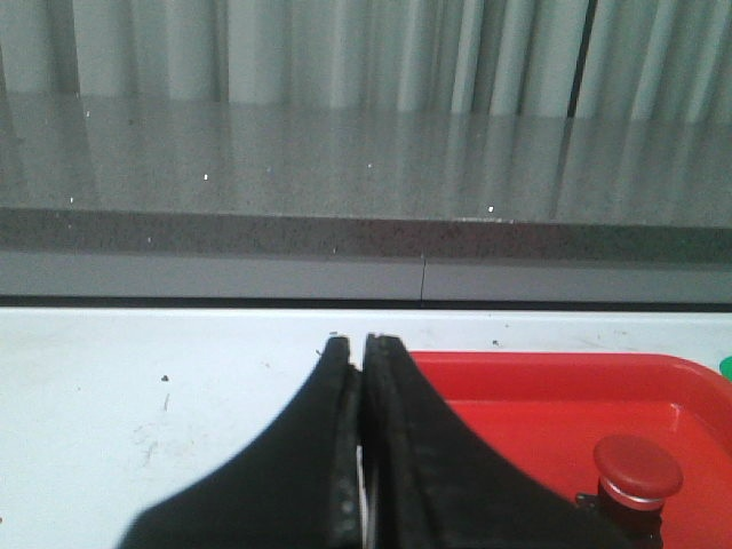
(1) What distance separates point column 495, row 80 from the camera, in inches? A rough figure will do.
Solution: Maybe 44 in.
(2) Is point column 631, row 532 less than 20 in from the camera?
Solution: Yes.
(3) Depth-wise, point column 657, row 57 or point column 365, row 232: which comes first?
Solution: Looks like point column 365, row 232.
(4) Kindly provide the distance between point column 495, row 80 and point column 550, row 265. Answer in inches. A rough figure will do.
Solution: The distance is about 26 in.
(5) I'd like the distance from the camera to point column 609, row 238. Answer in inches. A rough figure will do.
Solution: Maybe 21 in.
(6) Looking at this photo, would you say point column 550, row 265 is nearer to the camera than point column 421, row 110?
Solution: Yes.
